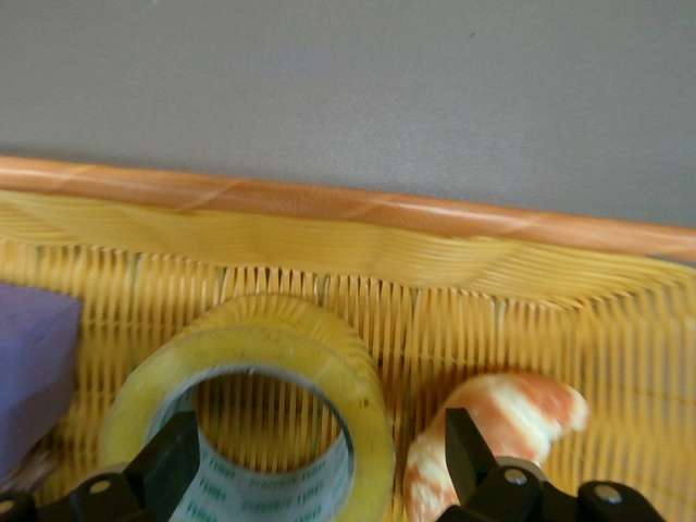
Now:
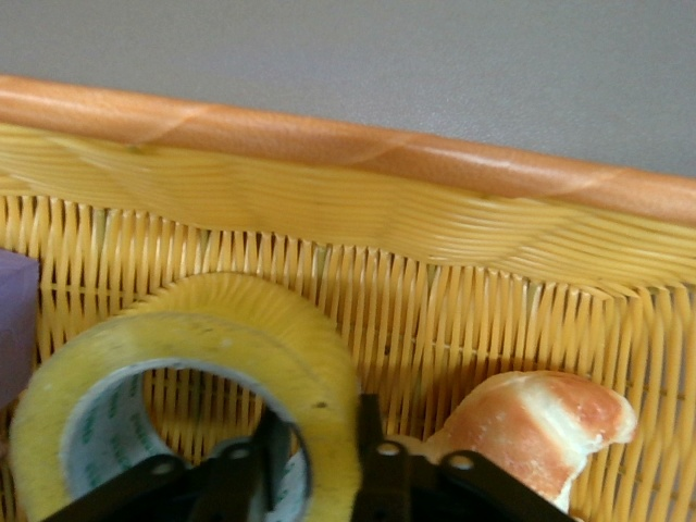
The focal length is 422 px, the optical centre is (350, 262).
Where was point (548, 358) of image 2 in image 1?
[516, 362]
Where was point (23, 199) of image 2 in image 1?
[68, 248]
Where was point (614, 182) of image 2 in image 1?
[542, 223]
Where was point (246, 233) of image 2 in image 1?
[257, 268]
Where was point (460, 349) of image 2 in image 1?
[442, 359]
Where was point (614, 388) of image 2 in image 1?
[571, 384]
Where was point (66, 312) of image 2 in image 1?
[102, 343]
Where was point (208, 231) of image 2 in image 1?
[225, 268]
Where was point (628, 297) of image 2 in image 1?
[575, 308]
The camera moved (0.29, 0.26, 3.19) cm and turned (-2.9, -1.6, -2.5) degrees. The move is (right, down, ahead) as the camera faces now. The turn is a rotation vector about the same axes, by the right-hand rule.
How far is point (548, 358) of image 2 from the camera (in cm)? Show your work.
Match in image 1: (516, 362)
Lens distortion: small
Without the rotation = (516, 362) rotated by (2.9, 1.6, 2.5) degrees = (524, 348)
Disparity in x = 524 − 548 = -24 px
Pixels from centre = 524 − 350 = 174 px
Depth = (focal length × move right − pixels from centre × move ahead) / disparity = (422 × 0.29 − 174 × 3.19) / (-24) = (122.38 − 555.06) / (-24) = -432.68 / (-24) = 18.0 cm
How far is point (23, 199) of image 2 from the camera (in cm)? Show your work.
Match in image 1: (68, 248)
Lens distortion: small
Without the rotation = (68, 248) rotated by (2.9, 1.6, 2.5) degrees = (85, 215)
Disparity in x = 85 − 23 = 62 px
Pixels from centre = 85 − 350 = -265 px
Depth = (focal length × move right − pixels from centre × move ahead) / disparity = (422 × 0.29 − (-265) × 3.19) / 62 = (122.38 − (-845.35)) / 62 = 967.73 / 62 = 15.6 cm
